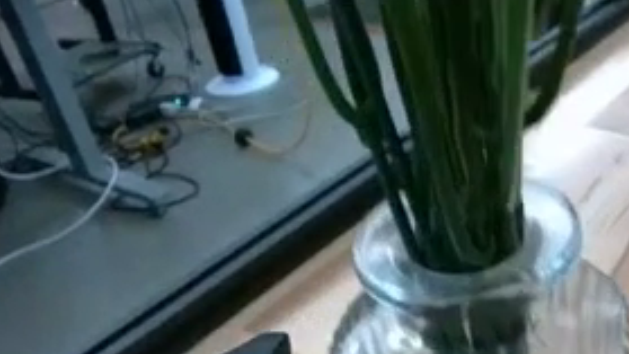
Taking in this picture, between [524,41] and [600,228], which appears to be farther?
[600,228]

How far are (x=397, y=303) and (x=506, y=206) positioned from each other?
0.022m

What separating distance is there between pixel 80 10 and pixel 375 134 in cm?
404.5

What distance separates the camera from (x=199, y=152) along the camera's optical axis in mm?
2597

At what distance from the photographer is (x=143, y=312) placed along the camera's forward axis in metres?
0.312

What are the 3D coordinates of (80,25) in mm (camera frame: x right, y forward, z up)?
(-1060, 3786, 696)

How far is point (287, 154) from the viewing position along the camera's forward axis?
2447 millimetres

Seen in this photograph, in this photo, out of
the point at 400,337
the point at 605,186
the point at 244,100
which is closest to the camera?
the point at 400,337

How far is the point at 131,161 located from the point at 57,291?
28.35 inches

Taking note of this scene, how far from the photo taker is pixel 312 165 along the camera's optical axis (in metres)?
2.348

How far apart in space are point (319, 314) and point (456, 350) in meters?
0.216

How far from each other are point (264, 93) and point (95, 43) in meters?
0.965

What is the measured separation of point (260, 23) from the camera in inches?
149.34

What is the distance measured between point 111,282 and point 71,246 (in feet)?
0.892

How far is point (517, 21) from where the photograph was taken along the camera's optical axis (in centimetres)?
7.9

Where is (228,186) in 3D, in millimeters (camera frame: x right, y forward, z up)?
(-248, 2336, -31)

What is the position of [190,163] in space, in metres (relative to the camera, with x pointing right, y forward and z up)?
(-0.388, 2.537, 0.039)

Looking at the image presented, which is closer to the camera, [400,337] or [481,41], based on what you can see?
[481,41]

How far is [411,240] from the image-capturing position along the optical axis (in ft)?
0.336

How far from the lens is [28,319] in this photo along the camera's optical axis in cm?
193.5

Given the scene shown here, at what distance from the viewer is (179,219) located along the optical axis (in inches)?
87.66

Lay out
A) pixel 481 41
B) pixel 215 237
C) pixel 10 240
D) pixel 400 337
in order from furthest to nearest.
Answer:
pixel 10 240, pixel 215 237, pixel 400 337, pixel 481 41

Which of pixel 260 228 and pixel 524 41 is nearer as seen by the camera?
pixel 524 41
